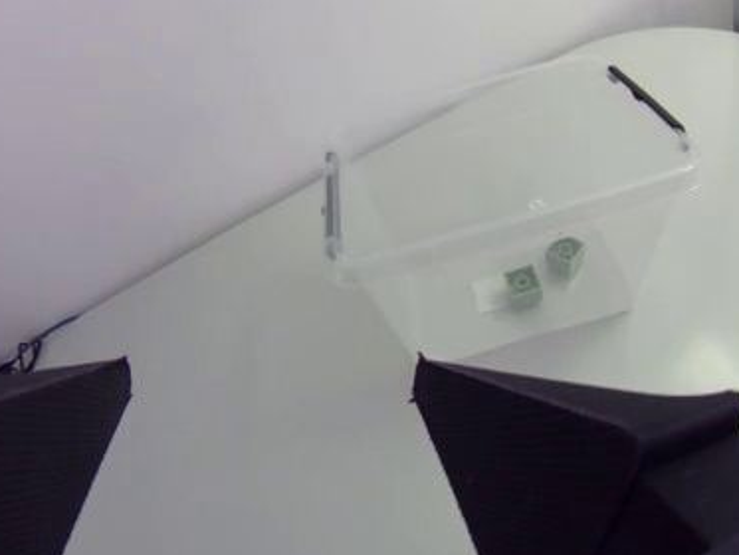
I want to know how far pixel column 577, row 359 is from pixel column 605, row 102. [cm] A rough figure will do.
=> They're about 23 cm apart.
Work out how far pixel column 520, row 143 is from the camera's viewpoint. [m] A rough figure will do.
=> Roughly 0.41 m.
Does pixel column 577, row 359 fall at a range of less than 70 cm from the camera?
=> yes
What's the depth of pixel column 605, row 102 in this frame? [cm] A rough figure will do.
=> 35 cm from the camera.
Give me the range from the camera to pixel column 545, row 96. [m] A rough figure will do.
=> I'd say 0.38 m.
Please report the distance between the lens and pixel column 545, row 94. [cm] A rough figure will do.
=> It's about 38 cm away.
